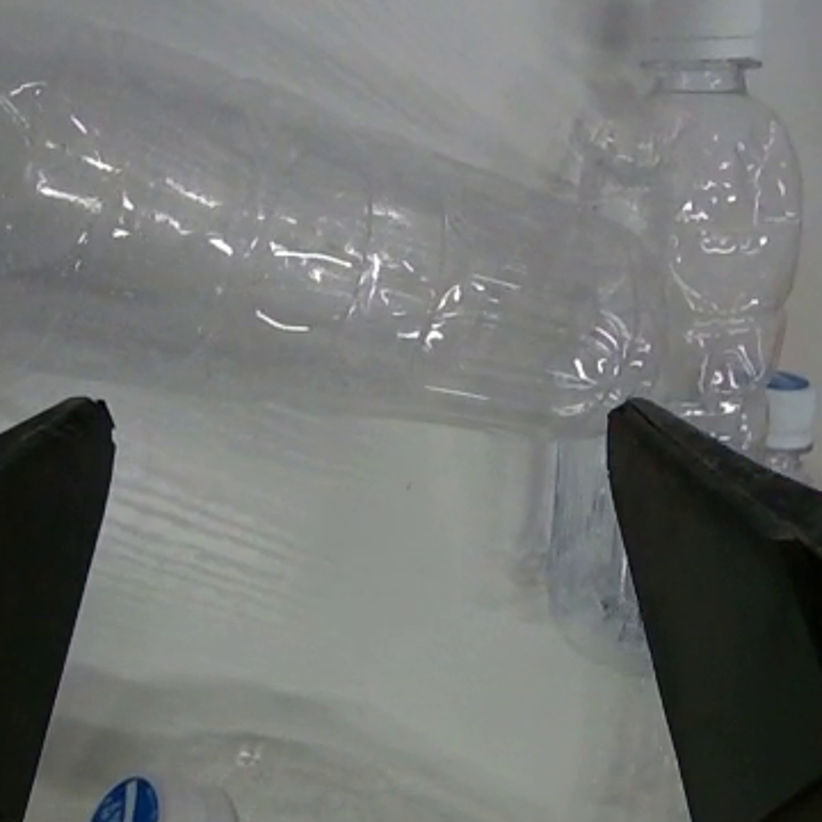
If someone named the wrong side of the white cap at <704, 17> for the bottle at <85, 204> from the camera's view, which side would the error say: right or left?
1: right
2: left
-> 1
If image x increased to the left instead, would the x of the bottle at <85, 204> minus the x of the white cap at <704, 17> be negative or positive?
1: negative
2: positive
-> 2
